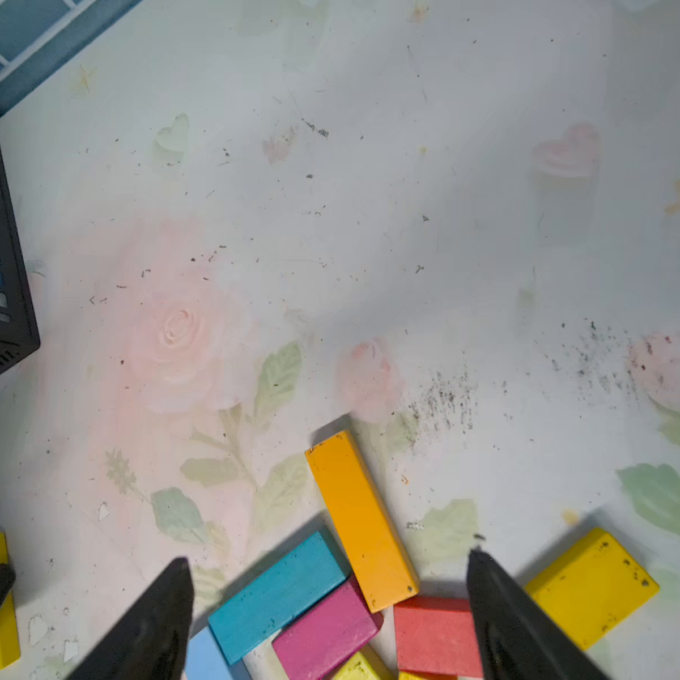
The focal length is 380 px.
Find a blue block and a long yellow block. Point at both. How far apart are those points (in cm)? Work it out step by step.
Blue block: at (305, 574), depth: about 22.5 cm
Long yellow block: at (385, 572), depth: about 21.2 cm
Gap across the image: about 4.5 cm
Depth gap = 22.5 - 21.2 = 1.3 cm
Straight-line distance = sqrt(gap across the image^2 + depth gap^2) = sqrt(4.5^2 + 1.3^2) = 4.7 cm
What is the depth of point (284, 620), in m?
0.225
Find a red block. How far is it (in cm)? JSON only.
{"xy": [434, 621], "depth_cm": 20.2}
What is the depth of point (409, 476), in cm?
22.9
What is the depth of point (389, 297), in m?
0.249
